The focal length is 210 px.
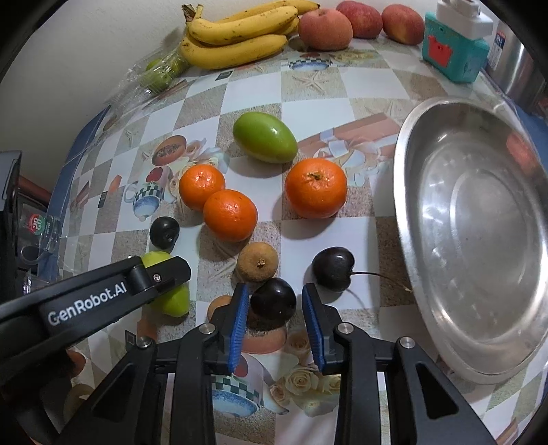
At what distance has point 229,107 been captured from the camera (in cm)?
19.1

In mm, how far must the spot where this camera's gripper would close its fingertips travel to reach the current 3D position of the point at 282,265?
20

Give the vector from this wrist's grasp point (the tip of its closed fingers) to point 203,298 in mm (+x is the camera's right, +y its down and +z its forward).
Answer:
(-53, 11, 19)

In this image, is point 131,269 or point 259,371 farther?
point 259,371

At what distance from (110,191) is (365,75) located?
348mm

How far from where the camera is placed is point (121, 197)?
0.208 m

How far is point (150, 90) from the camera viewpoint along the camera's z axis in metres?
0.253

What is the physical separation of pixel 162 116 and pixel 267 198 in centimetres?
21.5

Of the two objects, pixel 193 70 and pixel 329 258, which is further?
pixel 193 70

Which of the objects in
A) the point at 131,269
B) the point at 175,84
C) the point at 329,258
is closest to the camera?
the point at 131,269

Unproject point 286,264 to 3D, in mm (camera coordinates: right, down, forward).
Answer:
(9, 19, 140)

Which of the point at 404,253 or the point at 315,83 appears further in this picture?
the point at 315,83

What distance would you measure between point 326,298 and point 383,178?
0.311 ft

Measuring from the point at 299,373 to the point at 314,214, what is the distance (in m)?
0.104

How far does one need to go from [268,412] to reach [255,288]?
0.097 m

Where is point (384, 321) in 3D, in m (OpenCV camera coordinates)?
(0.071, 0.055, 0.113)

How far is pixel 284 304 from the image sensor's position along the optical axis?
11.7cm

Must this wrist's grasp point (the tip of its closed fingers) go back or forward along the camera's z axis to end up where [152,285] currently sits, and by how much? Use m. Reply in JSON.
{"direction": "back", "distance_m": 0.030}

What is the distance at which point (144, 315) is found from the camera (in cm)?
15.8

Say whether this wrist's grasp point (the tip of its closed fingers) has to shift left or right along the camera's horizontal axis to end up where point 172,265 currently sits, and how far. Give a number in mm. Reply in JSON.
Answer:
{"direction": "left", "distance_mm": 67}

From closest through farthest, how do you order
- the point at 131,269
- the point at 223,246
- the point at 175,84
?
the point at 131,269
the point at 223,246
the point at 175,84

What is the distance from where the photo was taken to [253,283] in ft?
0.456

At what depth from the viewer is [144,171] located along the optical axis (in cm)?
20.7

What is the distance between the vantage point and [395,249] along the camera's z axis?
0.123m

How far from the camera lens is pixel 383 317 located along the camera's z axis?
0.373 ft

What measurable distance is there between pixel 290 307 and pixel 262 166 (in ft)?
0.357

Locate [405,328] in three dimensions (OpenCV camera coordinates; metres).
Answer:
(0.086, 0.061, 0.107)
